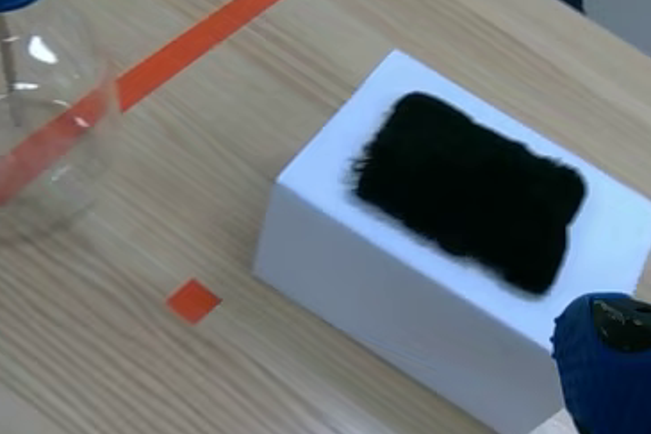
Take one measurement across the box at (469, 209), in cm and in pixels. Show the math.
Actual span: about 13.0 cm
Edges: (381, 355), (521, 125)
Apparent span = sqrt((521 - 381)^2 + (355 - 125)^2) = 269 px
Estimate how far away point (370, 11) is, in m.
0.483
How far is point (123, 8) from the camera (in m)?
0.429
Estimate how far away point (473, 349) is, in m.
0.301
